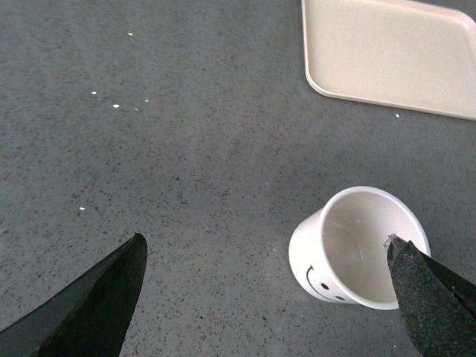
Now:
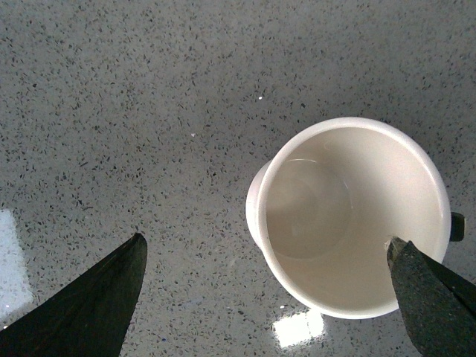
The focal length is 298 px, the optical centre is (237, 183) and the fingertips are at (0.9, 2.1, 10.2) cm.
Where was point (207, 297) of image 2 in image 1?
[243, 296]
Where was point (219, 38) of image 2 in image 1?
[299, 134]
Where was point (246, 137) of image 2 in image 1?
[300, 197]
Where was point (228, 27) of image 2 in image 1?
[306, 130]
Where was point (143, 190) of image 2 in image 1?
[224, 205]
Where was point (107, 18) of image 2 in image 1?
[237, 101]
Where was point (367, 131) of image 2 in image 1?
[377, 196]
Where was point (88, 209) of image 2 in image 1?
[184, 203]
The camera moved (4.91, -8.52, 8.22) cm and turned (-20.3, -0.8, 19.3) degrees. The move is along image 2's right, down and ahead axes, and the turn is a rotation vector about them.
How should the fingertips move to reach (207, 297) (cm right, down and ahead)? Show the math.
Same point in image 1: (243, 296)
Lens distortion: small
With the camera's turn undone = (243, 296) rotated by (20.3, 0.8, -19.3) degrees = (264, 179)
Shift in y = 179 - 297 = -118 px
Pixels from centre = 179 - 183 = -4 px
Depth = (focal length * move down - pixels from centre * move ahead) / shift = (298 * (-8.52) - (-4) * 8.22) / (-118) = (-2538.96 - (-32.88)) / (-118) = -2506.08 / (-118) = 21.2 cm
Right of the camera = (x - centre x) * depth / focal length = (207 - 237) * 21.2 / 298 = -2.1 cm
Down from the camera = (y - centre y) * depth / focal length = (297 - 183) * 21.2 / 298 = 8.1 cm
Offset = (right, down, depth) - fingertips = (-2.1, 8.1, 21.2) - (0.9, 2.1, 10.2) = (-3.0, 6.0, 11.0) cm
Between the fingers? no
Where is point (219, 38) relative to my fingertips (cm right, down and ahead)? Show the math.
Same point in image 1: (299, 134)
Lens distortion: small
With the camera's turn undone = (299, 134) rotated by (20.3, 0.8, -19.3) degrees = (271, -7)
Shift in x = 271 - 219 = 52 px
Pixels from centre = 271 - 237 = 34 px
Depth = (focal length * move right - pixels from centre * move ahead) / shift = (298 * 4.91 - 34 * 8.22) / 52 = (1463.18 - 279.48) / 52 = 1183.7 / 52 = 22.8 cm
Right of the camera = (x - centre x) * depth / focal length = (219 - 237) * 22.8 / 298 = -1.4 cm
Down from the camera = (y - centre y) * depth / focal length = (38 - 183) * 22.8 / 298 = -11.1 cm
Offset = (right, down, depth) - fingertips = (-1.4, -11.1, 22.8) - (0.9, 2.1, 10.2) = (-2.3, -13.2, 12.6) cm
Between the fingers? no
